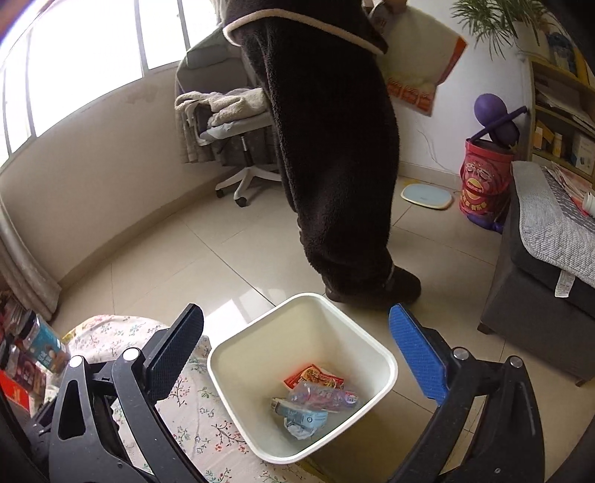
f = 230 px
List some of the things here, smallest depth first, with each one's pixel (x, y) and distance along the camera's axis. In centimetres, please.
1. white plastic bin: [249, 369], 37.0 cm
2. red snack wrapper: [312, 373], 45.5 cm
3. purple balloon: [485, 223], 78.4 cm
4. bathroom scale: [426, 195], 107.3 cm
5. office chair: [214, 64], 119.6 cm

